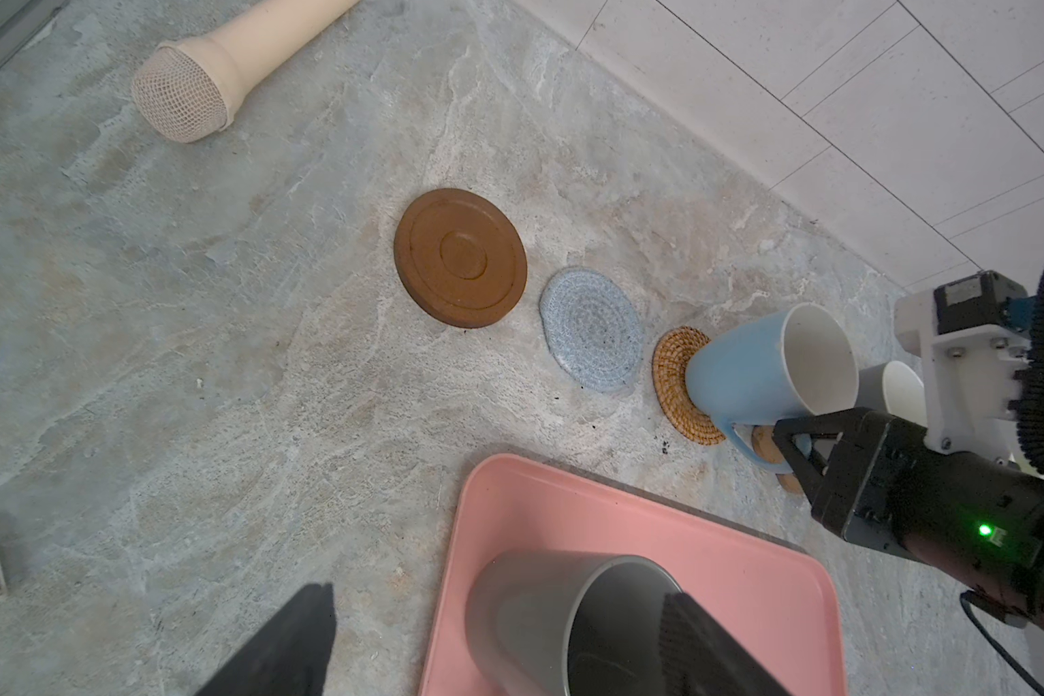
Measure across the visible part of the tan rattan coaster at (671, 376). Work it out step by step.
Actual size ≈ 10.0 cm
Edge pixels: (676, 328), (694, 441)
Size in the image = √((694 − 676)² + (441 − 328)²) = 114 px
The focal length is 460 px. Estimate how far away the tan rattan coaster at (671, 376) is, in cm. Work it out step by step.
Depth = focal length × actual size / size in the image = 460 × 10.0 / 114 = 40.4 cm
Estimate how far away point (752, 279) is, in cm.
52.5
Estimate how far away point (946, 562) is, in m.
0.224
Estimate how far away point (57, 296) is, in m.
0.244
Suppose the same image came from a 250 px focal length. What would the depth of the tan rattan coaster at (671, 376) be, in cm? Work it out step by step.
Depth = focal length × actual size / size in the image = 250 × 10.0 / 114 = 21.9 cm
